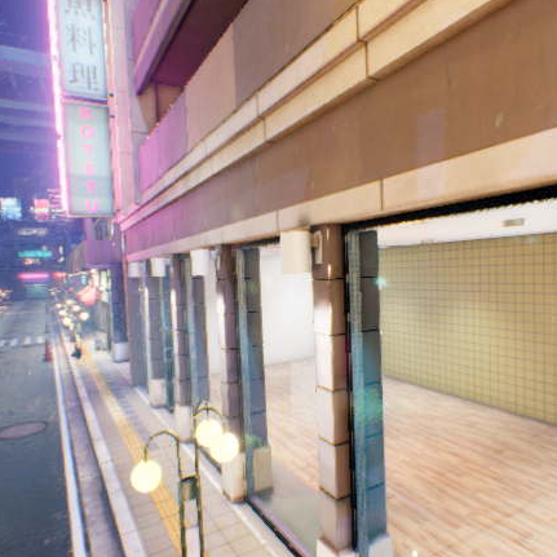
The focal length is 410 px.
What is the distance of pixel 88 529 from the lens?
650 centimetres

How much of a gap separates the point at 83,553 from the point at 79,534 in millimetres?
541

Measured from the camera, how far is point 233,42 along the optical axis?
208 inches

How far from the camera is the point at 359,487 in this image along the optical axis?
4255 mm

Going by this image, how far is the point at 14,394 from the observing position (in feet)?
47.8

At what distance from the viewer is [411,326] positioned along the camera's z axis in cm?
1294

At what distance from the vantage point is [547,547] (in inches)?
209

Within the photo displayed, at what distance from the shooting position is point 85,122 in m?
12.7

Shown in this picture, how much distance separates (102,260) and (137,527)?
13.9 meters

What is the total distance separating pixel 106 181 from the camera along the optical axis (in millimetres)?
12957

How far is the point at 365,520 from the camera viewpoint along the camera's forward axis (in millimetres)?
4365

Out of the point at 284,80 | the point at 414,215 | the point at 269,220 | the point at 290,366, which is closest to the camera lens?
the point at 414,215

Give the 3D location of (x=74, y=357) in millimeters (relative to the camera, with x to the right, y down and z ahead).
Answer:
(-9823, 3843, 19935)

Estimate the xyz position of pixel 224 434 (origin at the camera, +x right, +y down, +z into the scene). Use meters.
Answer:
(-0.55, 1.60, 4.16)

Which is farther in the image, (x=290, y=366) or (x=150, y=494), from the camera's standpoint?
(x=290, y=366)

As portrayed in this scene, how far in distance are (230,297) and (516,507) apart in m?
5.51

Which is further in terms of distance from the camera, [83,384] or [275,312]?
[275,312]

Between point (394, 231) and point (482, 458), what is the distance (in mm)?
4728

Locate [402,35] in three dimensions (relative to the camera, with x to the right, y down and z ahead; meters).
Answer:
(0.88, -1.72, 2.98)

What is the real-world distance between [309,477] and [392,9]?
712 centimetres

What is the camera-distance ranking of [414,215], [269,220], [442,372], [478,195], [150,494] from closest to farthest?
[478,195] < [414,215] < [269,220] < [150,494] < [442,372]

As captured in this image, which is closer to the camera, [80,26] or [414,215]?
[414,215]

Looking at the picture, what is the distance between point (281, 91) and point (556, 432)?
9.27 m
